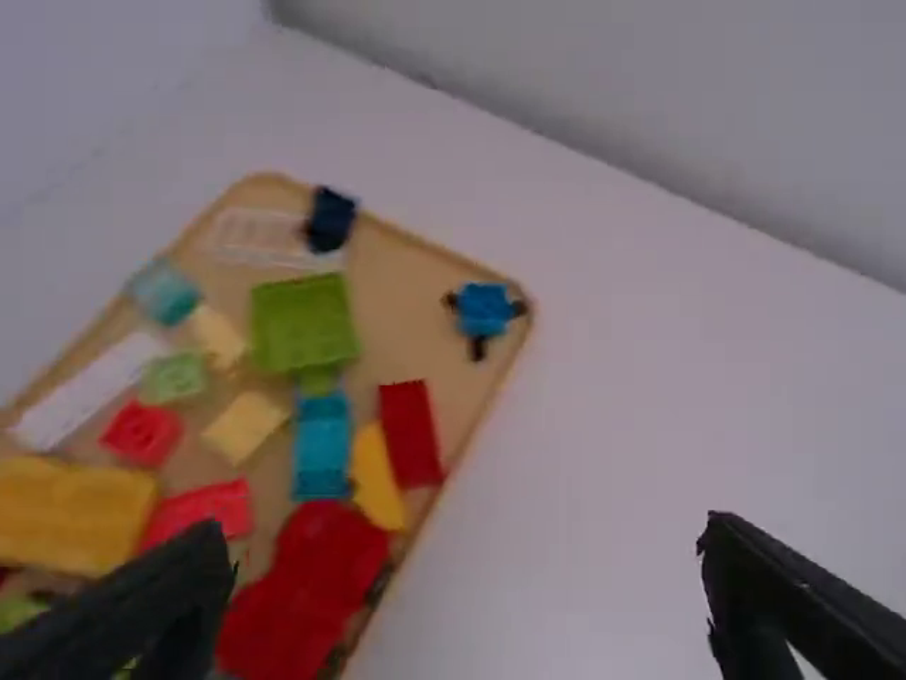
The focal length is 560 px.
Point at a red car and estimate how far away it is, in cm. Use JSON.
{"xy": [306, 590], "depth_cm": 28.7}
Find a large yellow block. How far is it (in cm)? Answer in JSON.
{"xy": [71, 510], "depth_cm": 30.5}
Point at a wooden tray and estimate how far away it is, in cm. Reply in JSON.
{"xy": [497, 364], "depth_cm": 38.7}
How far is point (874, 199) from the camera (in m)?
0.423
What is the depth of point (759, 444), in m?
0.374
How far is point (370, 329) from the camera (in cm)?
39.5
